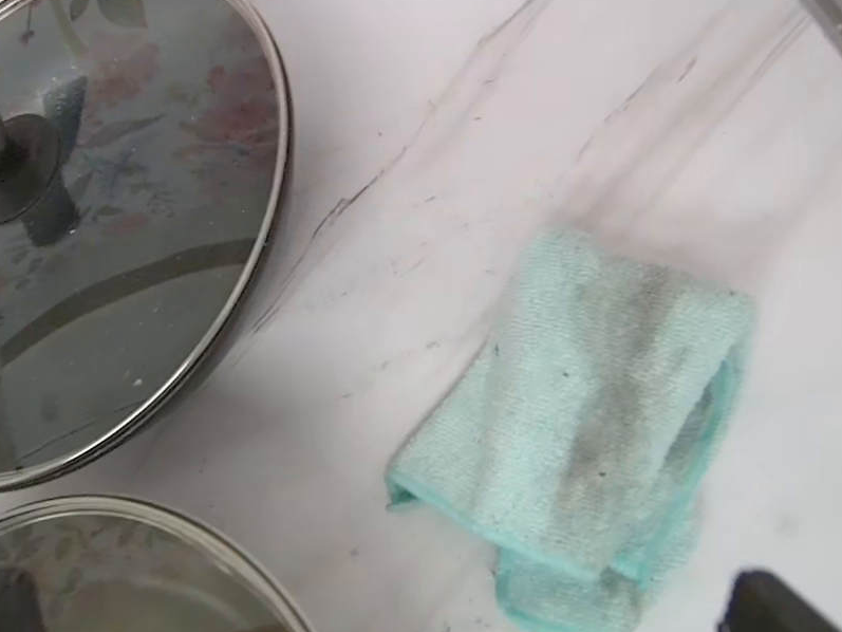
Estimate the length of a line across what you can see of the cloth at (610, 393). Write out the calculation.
Actual size ≈ 15.7 cm
Edge pixels: (494, 572), (688, 275)
Apparent size = √((688 - 494)² + (572 - 275)²) = 355 px
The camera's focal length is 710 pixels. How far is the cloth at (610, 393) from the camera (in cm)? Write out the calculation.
Distance from the camera = focal length × actual size / apparent size = 710 × 15.7 / 355 = 31.4 cm
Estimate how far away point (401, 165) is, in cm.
44.3
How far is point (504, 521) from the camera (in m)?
0.319
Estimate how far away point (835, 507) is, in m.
0.306
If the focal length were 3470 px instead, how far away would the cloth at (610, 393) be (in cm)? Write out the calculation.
Distance from the camera = focal length × actual size / apparent size = 3470 × 15.7 / 355 = 153.5 cm
